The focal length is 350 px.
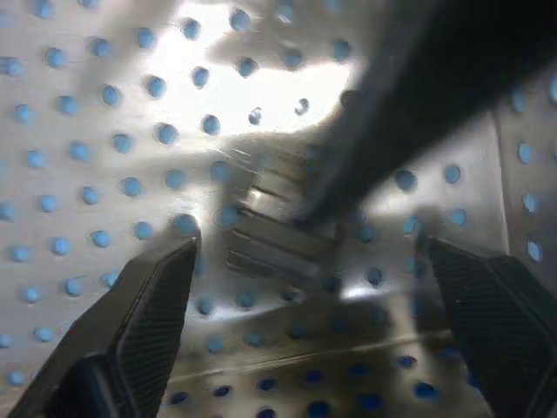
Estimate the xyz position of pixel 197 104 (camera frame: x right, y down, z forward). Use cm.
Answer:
(-2.5, -3.3, 10.6)

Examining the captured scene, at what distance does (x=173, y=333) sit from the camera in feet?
0.263

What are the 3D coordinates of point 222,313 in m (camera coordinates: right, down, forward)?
(-0.019, 0.035, 0.114)

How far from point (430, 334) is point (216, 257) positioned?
0.074 meters

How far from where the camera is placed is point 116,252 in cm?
11.4

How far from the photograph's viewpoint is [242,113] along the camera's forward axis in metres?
0.106

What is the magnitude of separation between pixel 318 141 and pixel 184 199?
46 mm

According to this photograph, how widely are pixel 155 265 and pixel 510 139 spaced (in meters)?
0.107

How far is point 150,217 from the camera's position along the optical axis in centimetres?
11.2

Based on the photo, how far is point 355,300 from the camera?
11.0 centimetres

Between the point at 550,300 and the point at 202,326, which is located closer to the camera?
the point at 550,300

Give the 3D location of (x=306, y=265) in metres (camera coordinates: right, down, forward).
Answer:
(0.009, 0.017, 0.109)

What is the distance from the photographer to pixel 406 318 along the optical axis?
0.360 ft

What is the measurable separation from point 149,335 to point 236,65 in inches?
3.12

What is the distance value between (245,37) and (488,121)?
78 mm

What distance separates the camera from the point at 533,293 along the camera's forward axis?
66 mm

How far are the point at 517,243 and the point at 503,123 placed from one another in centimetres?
3.8

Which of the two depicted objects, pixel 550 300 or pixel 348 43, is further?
pixel 348 43

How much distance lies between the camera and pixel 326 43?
0.102m

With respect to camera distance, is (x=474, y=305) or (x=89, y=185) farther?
(x=89, y=185)

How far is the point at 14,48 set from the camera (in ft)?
0.348
